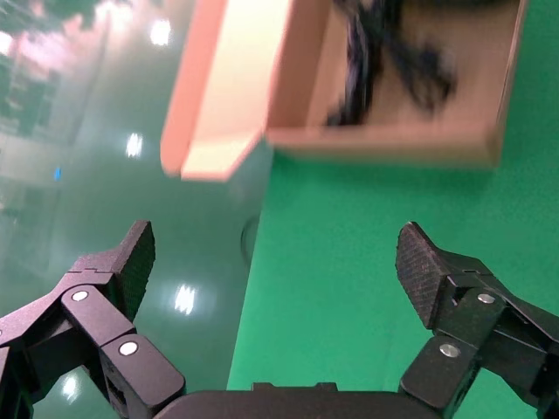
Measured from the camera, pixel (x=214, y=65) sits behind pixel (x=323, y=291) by 0.113m.
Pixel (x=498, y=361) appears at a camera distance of 0.106m.
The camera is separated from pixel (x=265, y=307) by 0.347m.
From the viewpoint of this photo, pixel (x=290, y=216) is 0.346m away.
